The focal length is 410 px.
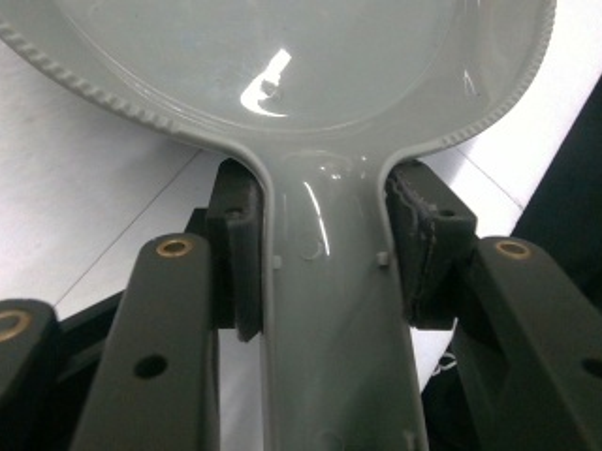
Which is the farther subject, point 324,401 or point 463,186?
point 463,186

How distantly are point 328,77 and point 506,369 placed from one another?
0.094m

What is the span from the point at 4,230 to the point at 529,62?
6.27 inches

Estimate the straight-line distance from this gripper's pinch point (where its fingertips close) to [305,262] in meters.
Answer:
0.021

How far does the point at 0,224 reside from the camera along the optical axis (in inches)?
4.35

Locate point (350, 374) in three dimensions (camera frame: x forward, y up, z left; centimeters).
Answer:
(8.3, -3.0, -1.0)

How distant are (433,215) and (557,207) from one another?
19.1 cm

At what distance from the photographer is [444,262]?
0.082 meters

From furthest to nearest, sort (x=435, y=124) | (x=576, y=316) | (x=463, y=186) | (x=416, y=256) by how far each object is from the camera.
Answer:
(x=463, y=186), (x=435, y=124), (x=416, y=256), (x=576, y=316)

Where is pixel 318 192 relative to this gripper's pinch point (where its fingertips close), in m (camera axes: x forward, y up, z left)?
(-0.011, 0.003, -0.001)

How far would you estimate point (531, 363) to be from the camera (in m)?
0.057

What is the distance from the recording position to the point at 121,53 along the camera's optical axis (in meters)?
0.106

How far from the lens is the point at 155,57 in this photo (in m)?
0.109

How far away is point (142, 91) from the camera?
0.104 meters

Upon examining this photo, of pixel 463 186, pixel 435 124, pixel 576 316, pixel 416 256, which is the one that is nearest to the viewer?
pixel 576 316

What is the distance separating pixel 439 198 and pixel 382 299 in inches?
0.98

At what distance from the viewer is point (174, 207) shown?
0.124 metres

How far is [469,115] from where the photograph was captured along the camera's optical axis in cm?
11.4

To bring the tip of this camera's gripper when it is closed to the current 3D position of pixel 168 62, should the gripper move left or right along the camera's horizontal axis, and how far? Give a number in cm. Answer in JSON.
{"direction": "left", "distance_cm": 3.9}

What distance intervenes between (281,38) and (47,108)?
73mm

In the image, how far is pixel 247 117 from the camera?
11.5cm

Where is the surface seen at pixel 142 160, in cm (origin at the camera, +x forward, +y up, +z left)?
(12.4, 2.0, 4.9)

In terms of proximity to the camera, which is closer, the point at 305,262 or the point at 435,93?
the point at 305,262

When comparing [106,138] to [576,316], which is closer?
[576,316]

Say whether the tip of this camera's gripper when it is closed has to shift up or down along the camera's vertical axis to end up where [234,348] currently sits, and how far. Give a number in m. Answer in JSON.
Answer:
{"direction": "down", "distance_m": 0.041}

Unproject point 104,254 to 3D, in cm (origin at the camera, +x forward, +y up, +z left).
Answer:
(11.6, -0.8, 5.6)

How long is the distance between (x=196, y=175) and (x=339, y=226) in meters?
0.056
